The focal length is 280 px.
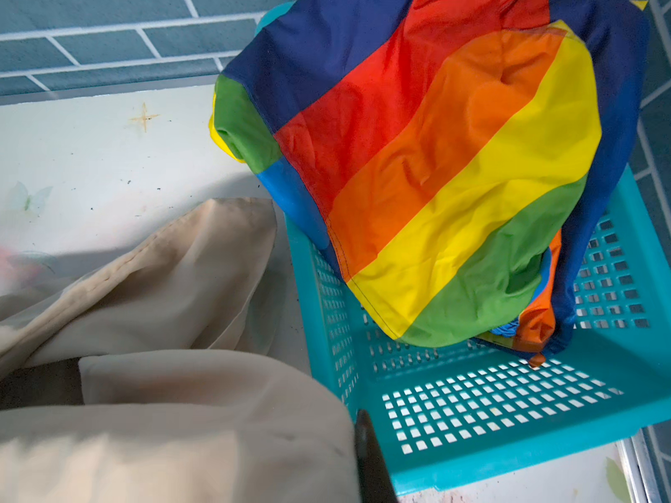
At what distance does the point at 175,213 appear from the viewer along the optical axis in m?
0.326

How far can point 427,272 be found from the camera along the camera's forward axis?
0.260m

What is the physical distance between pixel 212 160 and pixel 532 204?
0.328m

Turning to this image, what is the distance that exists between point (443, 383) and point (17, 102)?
0.564 metres

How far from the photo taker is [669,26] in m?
0.256

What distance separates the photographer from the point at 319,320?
0.621 feet

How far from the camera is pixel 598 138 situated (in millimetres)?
197

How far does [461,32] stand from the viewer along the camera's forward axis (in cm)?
22.5

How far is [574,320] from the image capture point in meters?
0.249

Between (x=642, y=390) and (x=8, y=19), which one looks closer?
(x=642, y=390)

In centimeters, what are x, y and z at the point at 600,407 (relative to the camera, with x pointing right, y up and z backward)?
(18.5, -10.2, -18.6)

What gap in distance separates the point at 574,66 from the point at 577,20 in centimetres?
4.1

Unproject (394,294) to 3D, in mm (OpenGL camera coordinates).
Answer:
(56, -39, -266)

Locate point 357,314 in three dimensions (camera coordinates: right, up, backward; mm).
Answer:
(23, -61, -290)

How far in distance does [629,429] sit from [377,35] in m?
0.328

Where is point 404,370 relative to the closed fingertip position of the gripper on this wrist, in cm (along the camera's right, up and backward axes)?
(6.7, -5.8, -18.5)

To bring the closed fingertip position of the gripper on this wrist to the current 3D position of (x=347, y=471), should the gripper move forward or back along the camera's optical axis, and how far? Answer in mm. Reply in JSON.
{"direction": "back", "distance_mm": 26}

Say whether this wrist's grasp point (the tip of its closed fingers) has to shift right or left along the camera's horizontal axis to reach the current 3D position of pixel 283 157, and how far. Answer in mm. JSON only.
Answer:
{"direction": "left", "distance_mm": 37}

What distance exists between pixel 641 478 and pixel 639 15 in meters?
0.385

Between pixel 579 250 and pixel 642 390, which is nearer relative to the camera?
pixel 642 390

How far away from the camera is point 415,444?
19.1cm

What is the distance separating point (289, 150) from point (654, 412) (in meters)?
0.307

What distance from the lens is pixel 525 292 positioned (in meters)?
0.206

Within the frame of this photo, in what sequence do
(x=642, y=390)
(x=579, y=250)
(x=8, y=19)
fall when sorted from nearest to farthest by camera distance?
(x=642, y=390) → (x=579, y=250) → (x=8, y=19)

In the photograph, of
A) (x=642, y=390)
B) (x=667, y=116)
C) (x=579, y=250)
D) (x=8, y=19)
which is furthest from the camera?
(x=8, y=19)

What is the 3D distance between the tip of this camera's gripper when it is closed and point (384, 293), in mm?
179

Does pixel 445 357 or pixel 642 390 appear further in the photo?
pixel 445 357
